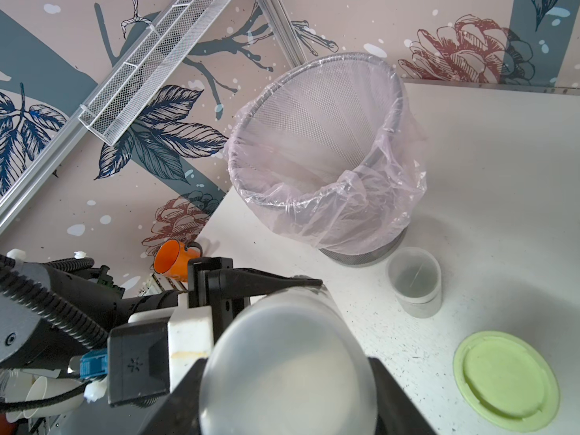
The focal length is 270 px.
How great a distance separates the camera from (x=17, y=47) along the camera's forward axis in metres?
0.47

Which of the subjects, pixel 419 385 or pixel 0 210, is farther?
pixel 0 210

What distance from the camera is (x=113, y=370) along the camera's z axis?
11.6cm

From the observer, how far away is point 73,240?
622 millimetres

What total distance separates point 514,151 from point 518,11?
0.726 feet

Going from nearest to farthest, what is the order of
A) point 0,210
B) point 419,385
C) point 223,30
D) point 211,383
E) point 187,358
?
point 211,383 < point 187,358 < point 419,385 < point 0,210 < point 223,30

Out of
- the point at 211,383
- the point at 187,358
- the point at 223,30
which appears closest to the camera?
the point at 211,383

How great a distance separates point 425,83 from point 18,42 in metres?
0.83

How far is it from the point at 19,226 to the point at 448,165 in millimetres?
880

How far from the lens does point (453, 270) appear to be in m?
0.44

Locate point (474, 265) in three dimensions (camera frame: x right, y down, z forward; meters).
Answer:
(0.292, 0.071, 0.426)

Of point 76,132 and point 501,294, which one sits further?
point 76,132

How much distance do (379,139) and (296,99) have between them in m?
0.21

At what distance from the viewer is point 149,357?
0.391ft

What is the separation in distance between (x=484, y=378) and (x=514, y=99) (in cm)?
49.6

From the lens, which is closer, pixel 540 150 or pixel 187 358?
pixel 187 358

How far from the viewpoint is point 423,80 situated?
2.177 ft

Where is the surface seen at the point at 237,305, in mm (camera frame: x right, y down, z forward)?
(-42, 66, 212)

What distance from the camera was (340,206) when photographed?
28.8 centimetres

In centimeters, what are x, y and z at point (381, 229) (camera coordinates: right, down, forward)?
(11.5, 1.4, 34.0)

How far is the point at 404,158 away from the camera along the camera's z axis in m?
0.28

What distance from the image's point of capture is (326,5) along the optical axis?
670 mm

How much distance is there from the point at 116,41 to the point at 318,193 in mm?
584
